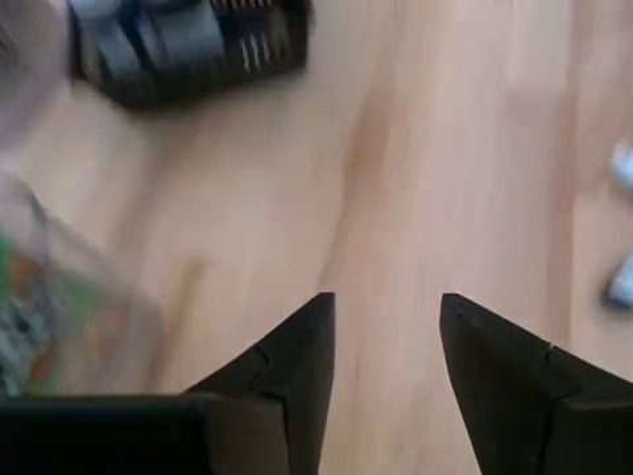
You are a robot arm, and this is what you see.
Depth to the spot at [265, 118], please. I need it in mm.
302 mm or so.
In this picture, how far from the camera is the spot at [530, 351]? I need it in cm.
6.9 cm.
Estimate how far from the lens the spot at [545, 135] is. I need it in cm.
Approximately 26.7 cm.
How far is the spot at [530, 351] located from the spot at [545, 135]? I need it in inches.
Looks like 9.6 in.
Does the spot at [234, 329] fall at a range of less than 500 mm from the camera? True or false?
true
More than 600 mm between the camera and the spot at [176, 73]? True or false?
false
